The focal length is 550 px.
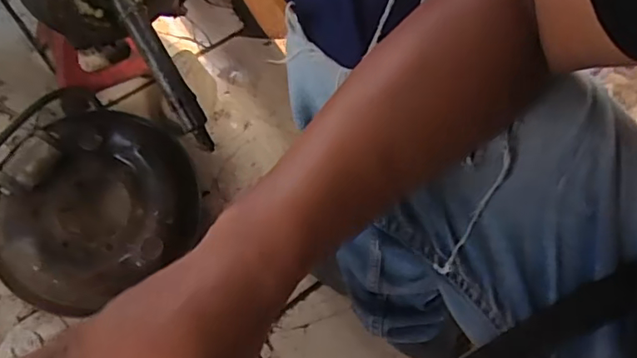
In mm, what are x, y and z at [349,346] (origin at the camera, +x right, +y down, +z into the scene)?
(37, 206, 678)

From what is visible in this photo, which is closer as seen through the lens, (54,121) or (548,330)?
(548,330)

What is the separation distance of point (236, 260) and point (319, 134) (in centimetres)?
7.5

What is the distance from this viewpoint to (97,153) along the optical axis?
2.354ft

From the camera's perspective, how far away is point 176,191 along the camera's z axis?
71.7 cm

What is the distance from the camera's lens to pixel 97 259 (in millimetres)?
689

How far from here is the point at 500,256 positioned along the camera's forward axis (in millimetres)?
362

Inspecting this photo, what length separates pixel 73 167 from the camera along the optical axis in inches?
27.71

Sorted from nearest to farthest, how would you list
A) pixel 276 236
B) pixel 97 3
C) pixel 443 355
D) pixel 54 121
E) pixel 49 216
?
1. pixel 276 236
2. pixel 97 3
3. pixel 443 355
4. pixel 49 216
5. pixel 54 121

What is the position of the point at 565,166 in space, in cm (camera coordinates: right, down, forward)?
(15.4, -0.7, 35.7)

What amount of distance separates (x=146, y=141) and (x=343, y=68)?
1.474 feet

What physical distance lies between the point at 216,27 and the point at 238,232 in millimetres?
686

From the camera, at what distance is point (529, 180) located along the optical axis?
35.3 centimetres

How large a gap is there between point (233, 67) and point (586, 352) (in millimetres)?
650

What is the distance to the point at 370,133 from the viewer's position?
0.900 ft

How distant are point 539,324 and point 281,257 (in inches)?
7.29

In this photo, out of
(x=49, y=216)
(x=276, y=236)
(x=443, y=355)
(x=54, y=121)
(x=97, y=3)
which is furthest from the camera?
(x=54, y=121)

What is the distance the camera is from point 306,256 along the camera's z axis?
27.0cm

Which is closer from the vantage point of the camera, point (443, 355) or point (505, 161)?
point (505, 161)

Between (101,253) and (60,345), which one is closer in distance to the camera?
(60,345)

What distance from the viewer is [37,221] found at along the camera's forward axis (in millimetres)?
678

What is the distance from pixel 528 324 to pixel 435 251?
2.80 inches

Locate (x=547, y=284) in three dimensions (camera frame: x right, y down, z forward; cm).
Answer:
(14.3, 6.6, 35.6)
